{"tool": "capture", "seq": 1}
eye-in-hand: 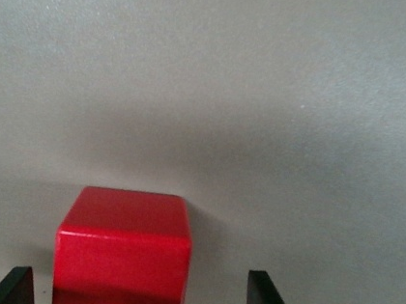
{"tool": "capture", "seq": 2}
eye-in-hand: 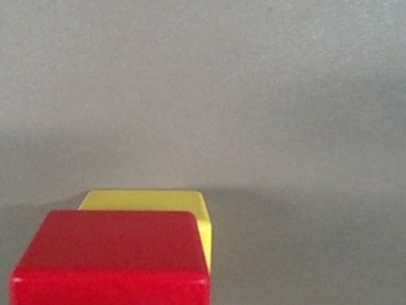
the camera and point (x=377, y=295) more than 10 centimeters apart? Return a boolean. true
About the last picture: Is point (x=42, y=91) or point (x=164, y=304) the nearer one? point (x=164, y=304)
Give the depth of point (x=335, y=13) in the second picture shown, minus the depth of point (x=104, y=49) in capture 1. 6.2 centimeters
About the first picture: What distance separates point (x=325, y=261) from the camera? 19.4 centimeters
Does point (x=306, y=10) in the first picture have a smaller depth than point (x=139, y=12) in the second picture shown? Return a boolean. true
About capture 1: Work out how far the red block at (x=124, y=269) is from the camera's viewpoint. 12.7 centimeters
